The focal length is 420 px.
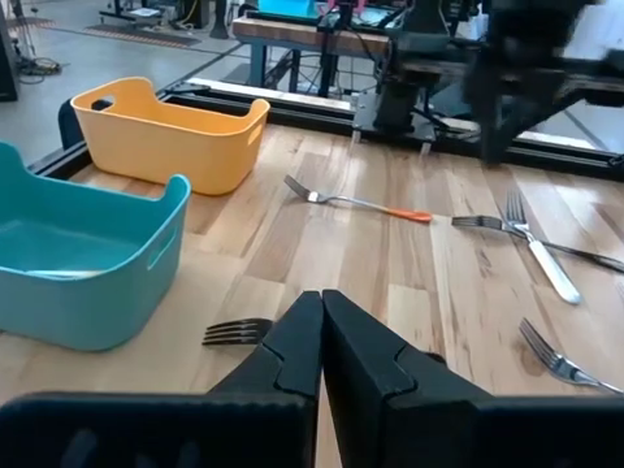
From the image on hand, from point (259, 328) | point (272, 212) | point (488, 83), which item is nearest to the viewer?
point (259, 328)

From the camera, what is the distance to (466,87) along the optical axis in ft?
1.158

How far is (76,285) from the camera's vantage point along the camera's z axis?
22.2 centimetres

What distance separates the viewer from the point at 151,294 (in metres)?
0.287

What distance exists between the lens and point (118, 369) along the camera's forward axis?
0.264m

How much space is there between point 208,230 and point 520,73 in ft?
0.967

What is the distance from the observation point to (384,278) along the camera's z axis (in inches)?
15.04

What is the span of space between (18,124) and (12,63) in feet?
2.171

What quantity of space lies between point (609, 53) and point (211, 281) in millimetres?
348

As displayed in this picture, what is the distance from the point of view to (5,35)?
2.831 metres

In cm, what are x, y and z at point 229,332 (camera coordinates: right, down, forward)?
(-5.9, 7.0, 29.8)

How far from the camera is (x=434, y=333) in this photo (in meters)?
0.332

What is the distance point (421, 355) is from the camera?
71 mm

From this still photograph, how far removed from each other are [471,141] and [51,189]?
1.837 ft

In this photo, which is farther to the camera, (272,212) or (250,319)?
(272,212)

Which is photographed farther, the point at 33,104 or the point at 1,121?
the point at 33,104

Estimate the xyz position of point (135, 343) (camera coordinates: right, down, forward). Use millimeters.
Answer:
(-122, 76, 282)
